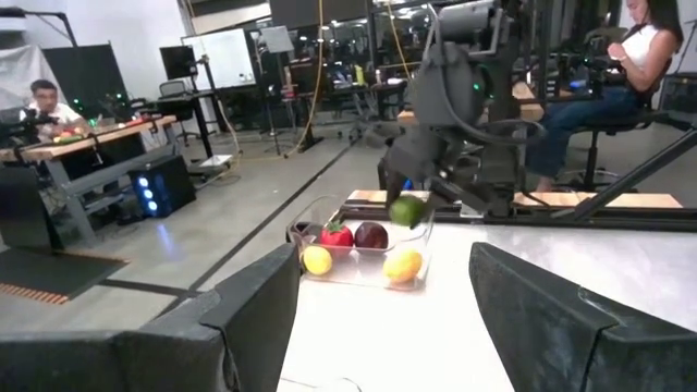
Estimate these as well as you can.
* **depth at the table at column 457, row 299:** 22 in.
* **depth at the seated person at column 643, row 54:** 77 in.
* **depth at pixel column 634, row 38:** 80 in.
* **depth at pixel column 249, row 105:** 200 in.
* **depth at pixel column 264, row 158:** 186 in.
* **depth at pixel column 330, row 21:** 172 in.
